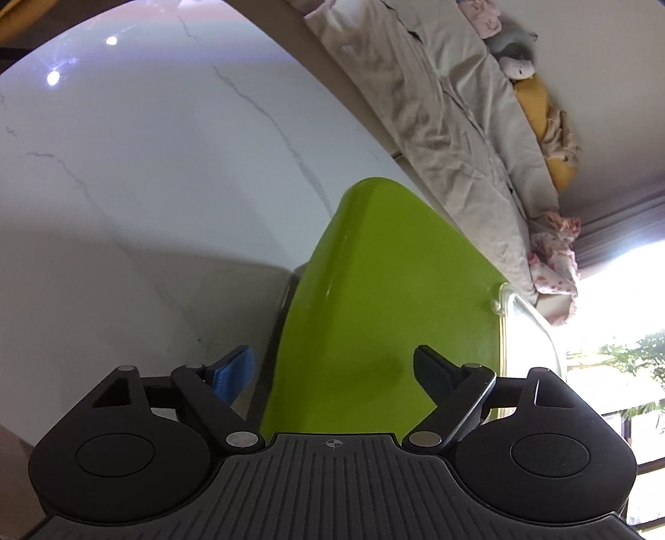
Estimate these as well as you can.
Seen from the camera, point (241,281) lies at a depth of 29.2 centimeters.
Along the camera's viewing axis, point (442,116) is 92.0 centimeters out.
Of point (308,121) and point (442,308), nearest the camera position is point (442,308).
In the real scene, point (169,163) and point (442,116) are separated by 93.9 centimeters, point to point.
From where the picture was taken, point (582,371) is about 220.8 centimeters away.
